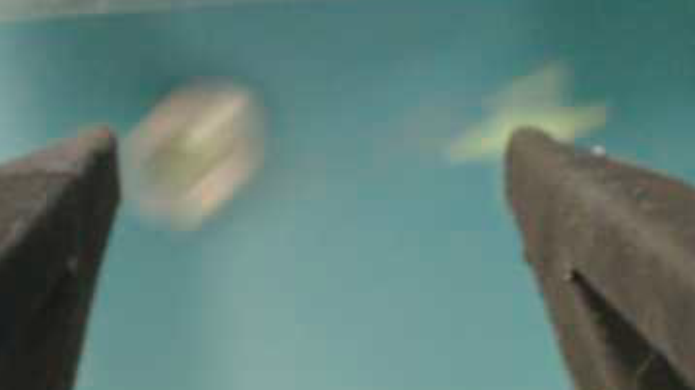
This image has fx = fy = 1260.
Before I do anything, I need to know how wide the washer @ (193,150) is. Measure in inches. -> 1.2
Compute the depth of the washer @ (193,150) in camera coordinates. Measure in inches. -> 9.8
